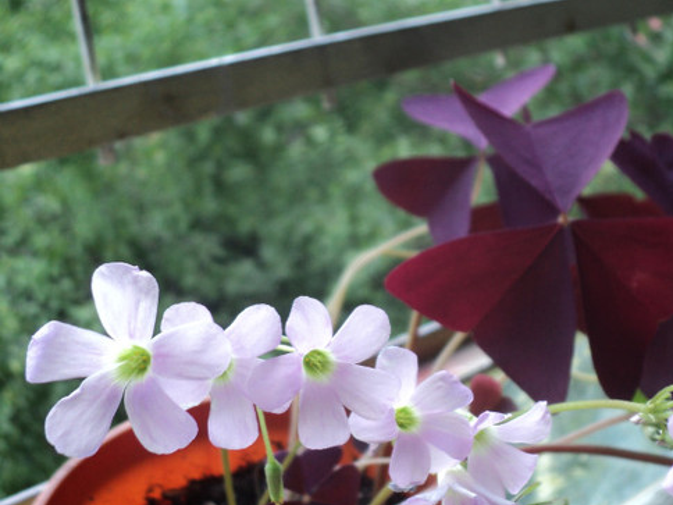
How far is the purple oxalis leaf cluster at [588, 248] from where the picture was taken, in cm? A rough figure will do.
46 centimetres
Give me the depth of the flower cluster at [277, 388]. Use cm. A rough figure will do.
36 centimetres
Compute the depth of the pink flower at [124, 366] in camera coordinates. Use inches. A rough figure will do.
14 inches
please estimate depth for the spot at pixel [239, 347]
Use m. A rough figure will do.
0.37 metres
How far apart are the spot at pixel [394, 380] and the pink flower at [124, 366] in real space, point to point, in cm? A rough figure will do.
7 centimetres
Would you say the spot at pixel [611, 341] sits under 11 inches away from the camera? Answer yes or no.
No
